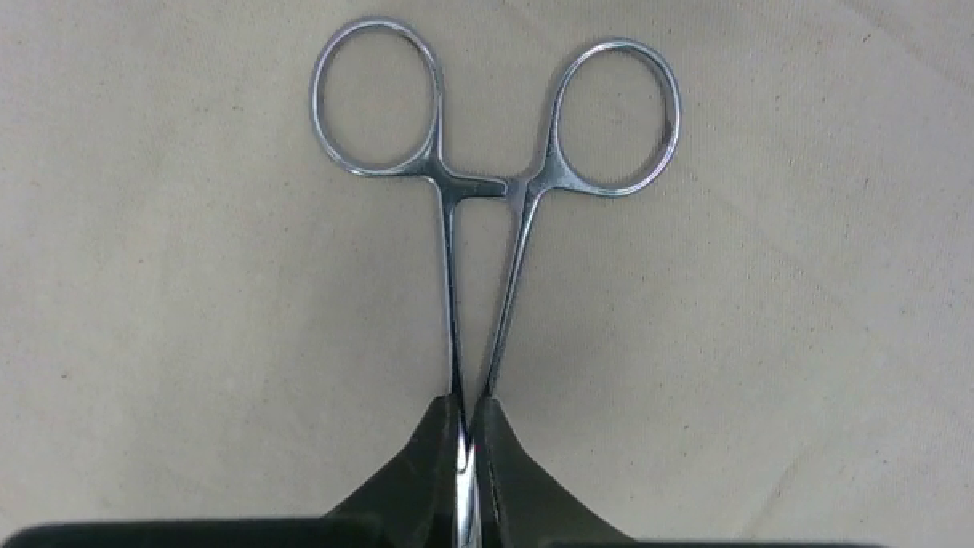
the beige cloth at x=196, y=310 depth (from camera) (centimeters): 14.6
lateral move to align with the beige cloth (centimeters; positive means right): -6.3
